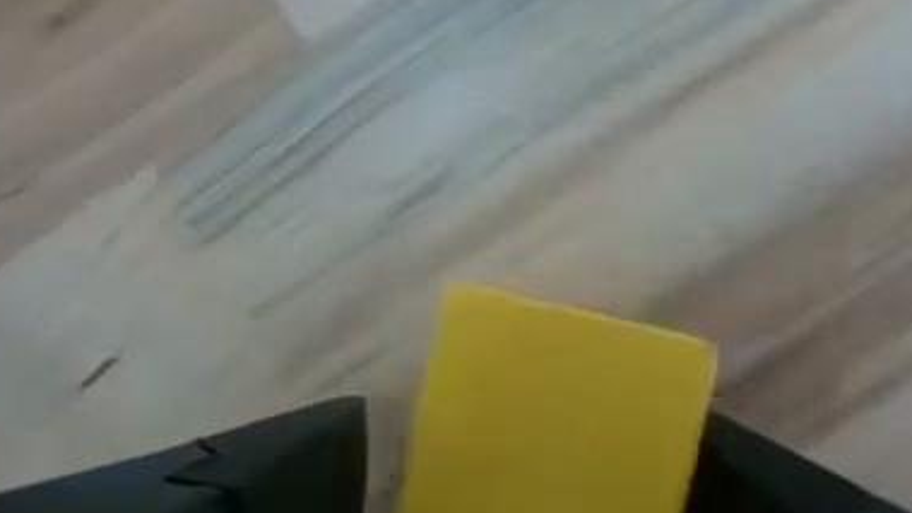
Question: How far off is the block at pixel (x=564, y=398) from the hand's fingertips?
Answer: 26 millimeters.

